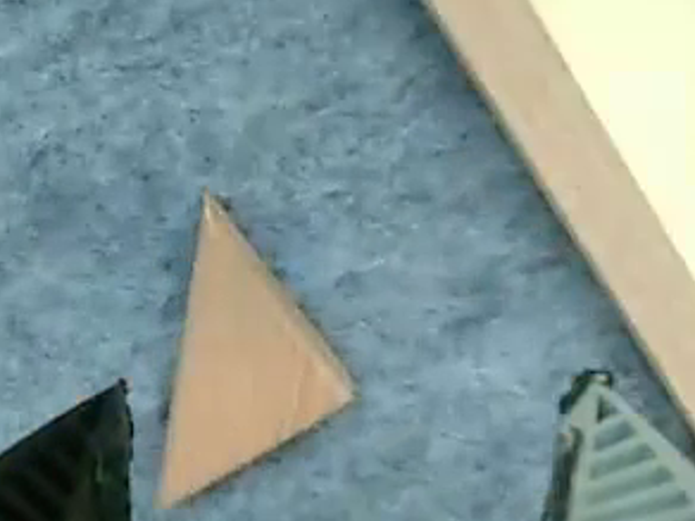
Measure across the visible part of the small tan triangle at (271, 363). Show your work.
Actual size ≈ 2.4 cm
Edges: (180, 349), (349, 375)
Apparent size = √((349 - 180)² + (375 - 349)²) = 171 px
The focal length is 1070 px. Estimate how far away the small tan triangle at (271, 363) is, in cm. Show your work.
Distance = focal length · actual size / apparent size = 1070 · 2.4 / 171 = 15.0 cm
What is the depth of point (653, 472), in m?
0.103
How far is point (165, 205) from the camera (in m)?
0.150
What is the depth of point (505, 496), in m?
0.164
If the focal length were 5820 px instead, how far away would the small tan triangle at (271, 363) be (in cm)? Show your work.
Distance = focal length · actual size / apparent size = 5820 · 2.4 / 171 = 81.7 cm
